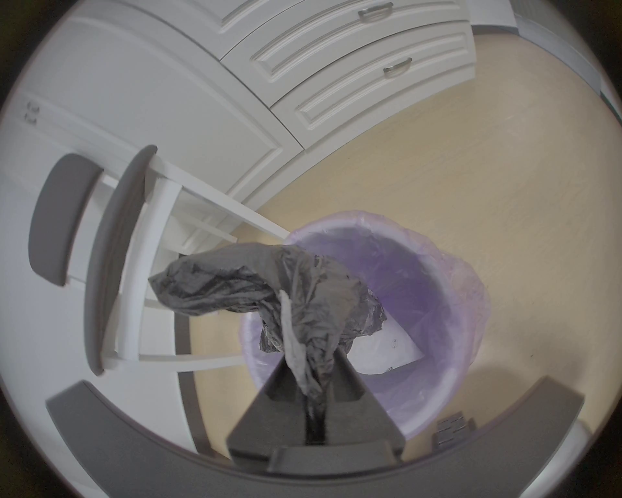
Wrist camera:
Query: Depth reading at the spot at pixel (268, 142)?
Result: 18.0 inches
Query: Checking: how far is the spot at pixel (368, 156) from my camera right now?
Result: 18.6 inches
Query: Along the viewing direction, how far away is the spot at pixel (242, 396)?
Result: 17.6 inches
